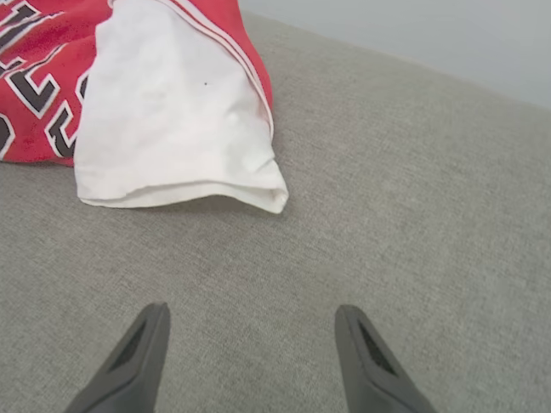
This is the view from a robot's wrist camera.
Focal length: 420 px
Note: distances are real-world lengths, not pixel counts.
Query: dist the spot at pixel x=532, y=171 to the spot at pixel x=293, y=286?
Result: 0.173 meters.
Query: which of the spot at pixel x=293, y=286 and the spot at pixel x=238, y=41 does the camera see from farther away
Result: The spot at pixel x=238, y=41.
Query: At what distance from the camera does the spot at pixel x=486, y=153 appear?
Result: 0.279 meters.
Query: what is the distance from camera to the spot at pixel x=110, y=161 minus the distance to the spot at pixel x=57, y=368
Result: 0.041 meters.
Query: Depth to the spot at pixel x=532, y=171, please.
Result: 0.272 meters.
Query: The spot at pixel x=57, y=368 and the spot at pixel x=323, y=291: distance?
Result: 0.132 meters.
